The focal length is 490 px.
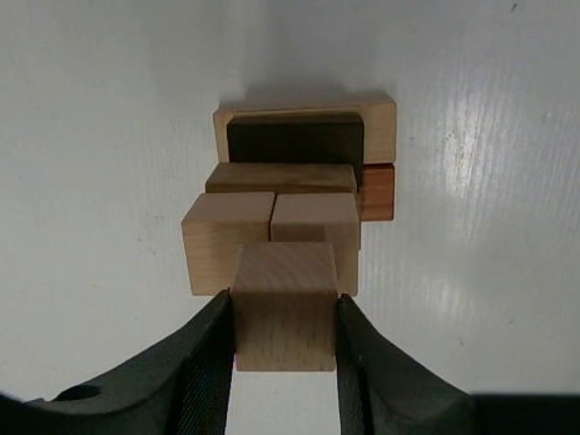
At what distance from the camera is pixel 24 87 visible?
256 mm

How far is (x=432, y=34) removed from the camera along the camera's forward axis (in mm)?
234

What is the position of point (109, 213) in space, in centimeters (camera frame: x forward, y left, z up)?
(28.1, 10.2, 0.2)

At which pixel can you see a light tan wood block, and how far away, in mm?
(284,296), 133 mm

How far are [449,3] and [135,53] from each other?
0.496 ft

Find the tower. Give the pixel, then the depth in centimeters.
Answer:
(297, 177), 19.7 centimeters

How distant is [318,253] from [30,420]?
0.365ft

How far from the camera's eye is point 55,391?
33.6 cm

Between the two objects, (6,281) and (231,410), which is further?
(231,410)

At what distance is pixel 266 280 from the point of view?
0.14 meters

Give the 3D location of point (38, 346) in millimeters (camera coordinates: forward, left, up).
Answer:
(321, 166, -85)

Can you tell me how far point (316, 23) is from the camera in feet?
0.77

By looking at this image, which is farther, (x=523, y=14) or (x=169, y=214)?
(x=169, y=214)

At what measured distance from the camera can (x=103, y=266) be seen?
11.59 inches

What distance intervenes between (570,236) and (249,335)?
21.4 centimetres

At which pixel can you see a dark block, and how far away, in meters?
(295, 139), 0.214 meters

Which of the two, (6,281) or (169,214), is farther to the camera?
(6,281)

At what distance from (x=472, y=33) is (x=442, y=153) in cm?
5.9

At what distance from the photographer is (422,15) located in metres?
0.23

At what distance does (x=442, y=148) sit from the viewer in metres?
0.25
